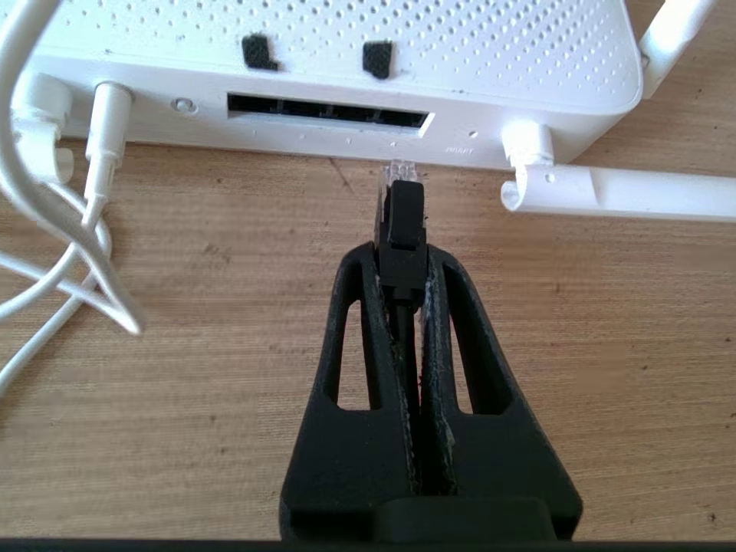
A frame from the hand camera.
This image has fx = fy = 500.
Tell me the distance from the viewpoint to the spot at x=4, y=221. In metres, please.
Approx. 0.140 metres
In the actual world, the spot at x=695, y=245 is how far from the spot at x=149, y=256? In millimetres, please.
Approx. 198 millimetres
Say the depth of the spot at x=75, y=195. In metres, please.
Approx. 0.140 metres
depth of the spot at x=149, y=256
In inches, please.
Approx. 5.7 inches
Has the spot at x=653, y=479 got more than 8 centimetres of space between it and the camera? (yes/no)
Yes
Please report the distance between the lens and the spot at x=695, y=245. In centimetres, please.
Approx. 19.5 centimetres
